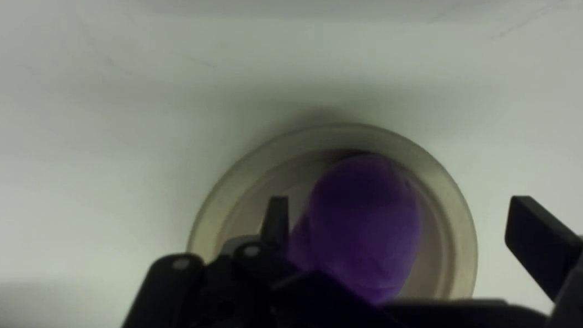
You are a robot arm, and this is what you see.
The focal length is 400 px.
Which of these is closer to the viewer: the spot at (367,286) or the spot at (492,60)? spot at (367,286)
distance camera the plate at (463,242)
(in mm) 213
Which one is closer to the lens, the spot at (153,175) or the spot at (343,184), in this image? spot at (343,184)
